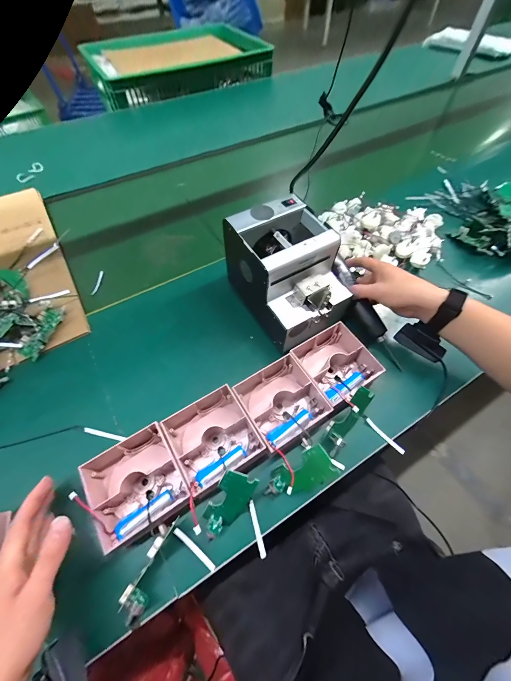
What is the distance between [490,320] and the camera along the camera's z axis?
35.6 cm

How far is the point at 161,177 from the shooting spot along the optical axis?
68.6 cm

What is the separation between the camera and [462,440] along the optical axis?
3.373ft

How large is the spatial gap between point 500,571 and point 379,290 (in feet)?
1.083

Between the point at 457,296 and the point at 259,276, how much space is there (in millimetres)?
268

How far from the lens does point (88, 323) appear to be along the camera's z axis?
1.573ft

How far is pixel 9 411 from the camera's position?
1.308 ft

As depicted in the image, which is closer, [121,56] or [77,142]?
[77,142]

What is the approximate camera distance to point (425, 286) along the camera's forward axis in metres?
0.392

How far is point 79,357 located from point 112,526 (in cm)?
25.8

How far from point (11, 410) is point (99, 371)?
0.407 ft

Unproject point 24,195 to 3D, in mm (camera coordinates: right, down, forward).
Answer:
(-557, -350, 659)

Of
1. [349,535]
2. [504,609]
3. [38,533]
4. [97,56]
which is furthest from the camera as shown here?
[97,56]

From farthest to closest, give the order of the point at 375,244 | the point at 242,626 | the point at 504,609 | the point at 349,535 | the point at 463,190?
1. the point at 463,190
2. the point at 375,244
3. the point at 349,535
4. the point at 242,626
5. the point at 504,609

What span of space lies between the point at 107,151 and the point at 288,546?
0.977 metres

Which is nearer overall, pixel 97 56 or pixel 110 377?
pixel 110 377

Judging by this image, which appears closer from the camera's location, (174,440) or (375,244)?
(174,440)

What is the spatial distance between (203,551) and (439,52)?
208.9cm

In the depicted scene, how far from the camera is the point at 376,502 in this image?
0.457m

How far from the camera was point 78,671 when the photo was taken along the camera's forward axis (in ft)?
0.801

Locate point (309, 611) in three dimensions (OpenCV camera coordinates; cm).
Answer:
(7.5, 37.7, 38.1)

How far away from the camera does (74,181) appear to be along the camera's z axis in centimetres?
68.9

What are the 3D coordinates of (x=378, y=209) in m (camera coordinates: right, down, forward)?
(0.247, -0.263, 0.549)
